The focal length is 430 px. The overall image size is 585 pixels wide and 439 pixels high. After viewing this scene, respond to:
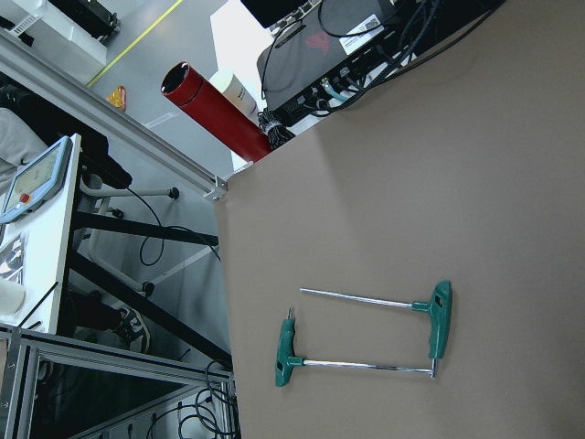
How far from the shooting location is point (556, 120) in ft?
1.535

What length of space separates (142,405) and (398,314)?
1.356 meters

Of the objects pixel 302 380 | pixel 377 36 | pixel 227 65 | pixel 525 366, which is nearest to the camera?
pixel 525 366

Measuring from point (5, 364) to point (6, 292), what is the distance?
0.250 meters

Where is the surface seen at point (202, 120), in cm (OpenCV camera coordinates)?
(-15.1, -17.0, 71.1)

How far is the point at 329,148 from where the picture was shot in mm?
639

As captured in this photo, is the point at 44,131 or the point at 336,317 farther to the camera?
the point at 44,131

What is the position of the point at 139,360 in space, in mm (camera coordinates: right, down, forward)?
(-424, 383, 1175)

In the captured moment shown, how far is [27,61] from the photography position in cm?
47.8

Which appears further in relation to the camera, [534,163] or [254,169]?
[254,169]

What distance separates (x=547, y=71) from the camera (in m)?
0.496

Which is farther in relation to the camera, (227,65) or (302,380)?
(227,65)

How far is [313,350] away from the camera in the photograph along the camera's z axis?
519 mm

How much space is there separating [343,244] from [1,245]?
1283 mm

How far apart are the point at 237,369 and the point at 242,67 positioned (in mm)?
679

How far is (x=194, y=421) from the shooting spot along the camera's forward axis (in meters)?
1.362

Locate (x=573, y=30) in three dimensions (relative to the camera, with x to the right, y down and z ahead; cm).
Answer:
(33.2, -22.6, 49.9)

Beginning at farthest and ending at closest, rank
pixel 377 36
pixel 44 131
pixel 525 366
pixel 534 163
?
pixel 44 131
pixel 377 36
pixel 534 163
pixel 525 366

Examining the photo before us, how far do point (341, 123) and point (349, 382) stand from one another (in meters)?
0.369

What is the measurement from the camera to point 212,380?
54.21 inches

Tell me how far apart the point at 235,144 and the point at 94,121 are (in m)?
0.271

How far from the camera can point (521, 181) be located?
1.515 ft

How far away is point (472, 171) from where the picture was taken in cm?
49.8
